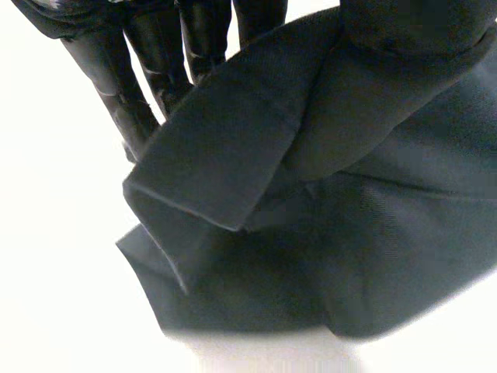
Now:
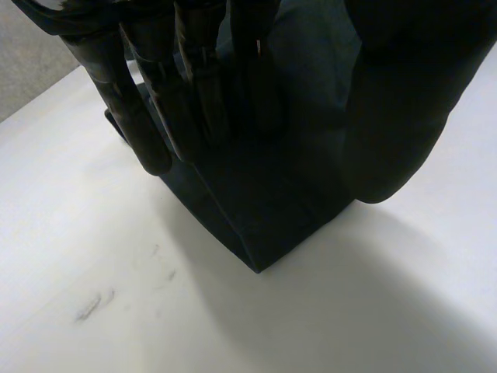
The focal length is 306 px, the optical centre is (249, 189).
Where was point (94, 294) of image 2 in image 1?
out of view
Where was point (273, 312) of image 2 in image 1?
out of view
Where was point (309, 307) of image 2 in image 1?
out of view
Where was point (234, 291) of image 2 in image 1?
out of view
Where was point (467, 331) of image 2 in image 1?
out of view
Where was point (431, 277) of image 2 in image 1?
out of view
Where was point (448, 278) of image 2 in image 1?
out of view
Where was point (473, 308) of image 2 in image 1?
out of view
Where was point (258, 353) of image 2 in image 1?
out of view
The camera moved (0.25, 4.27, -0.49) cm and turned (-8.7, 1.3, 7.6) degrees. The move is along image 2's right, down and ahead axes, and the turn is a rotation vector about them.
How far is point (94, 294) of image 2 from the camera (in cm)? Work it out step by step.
Match in image 1: out of view, so can't triangulate
Depth by eye ≈ 17.2 cm
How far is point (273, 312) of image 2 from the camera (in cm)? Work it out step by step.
Match in image 1: out of view, so can't triangulate
Depth by eye ≈ 12.8 cm
